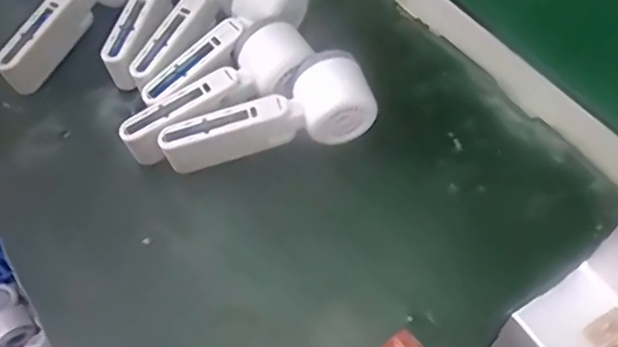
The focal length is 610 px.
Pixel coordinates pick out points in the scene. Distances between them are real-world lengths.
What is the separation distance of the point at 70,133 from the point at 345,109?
0.756 ft

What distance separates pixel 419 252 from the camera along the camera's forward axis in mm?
435

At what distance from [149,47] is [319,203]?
7.32 inches

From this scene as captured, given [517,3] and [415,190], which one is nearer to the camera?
[415,190]

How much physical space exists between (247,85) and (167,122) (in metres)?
0.068

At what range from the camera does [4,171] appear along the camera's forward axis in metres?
0.494

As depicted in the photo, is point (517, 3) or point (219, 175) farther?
point (517, 3)

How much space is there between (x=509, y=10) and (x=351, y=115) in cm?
34.3

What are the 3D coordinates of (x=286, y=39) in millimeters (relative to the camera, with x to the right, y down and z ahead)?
(-19, -112, 516)

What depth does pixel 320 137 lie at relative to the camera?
1.528 feet

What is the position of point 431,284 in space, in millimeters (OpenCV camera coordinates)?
(85, 77, 422)

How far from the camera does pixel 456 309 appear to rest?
1.367 ft

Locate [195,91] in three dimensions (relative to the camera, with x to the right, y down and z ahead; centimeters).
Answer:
(-8.8, -6.3, 47.2)

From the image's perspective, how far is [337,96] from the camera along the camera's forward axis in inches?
17.88

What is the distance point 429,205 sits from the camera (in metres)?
0.458

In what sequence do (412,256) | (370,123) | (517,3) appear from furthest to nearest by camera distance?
(517,3), (370,123), (412,256)

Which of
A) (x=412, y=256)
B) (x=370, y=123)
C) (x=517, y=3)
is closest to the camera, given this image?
(x=412, y=256)

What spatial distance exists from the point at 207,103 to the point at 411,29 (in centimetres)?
19.4

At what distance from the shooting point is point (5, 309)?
924 mm

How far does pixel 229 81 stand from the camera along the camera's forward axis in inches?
18.65

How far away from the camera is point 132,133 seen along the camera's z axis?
0.459 metres

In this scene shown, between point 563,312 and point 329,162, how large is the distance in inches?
7.82
